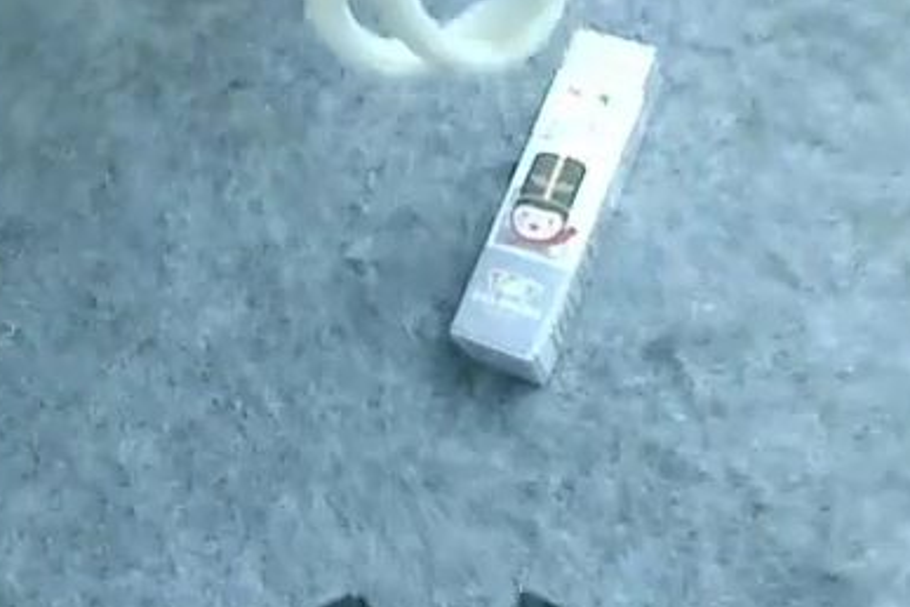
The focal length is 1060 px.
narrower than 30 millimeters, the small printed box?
Yep.

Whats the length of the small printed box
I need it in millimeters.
61 millimeters.

